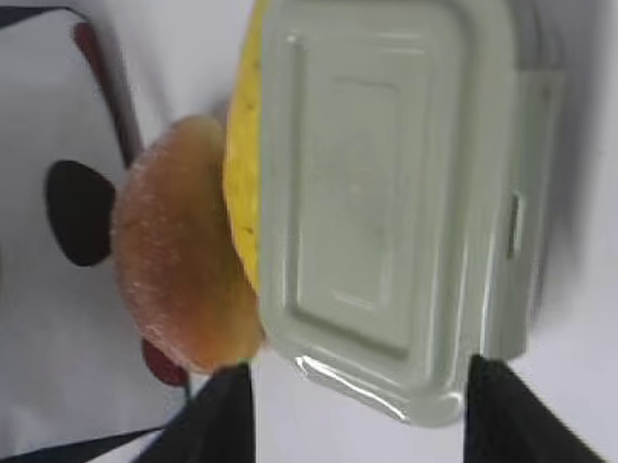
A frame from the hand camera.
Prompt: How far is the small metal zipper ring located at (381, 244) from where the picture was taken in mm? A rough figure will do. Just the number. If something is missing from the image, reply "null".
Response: null

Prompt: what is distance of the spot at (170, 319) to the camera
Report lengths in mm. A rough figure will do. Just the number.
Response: 329

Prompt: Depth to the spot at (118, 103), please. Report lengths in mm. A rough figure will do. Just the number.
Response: 434

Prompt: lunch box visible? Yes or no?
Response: yes

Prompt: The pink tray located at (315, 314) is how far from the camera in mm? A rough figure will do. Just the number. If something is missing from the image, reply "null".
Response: null

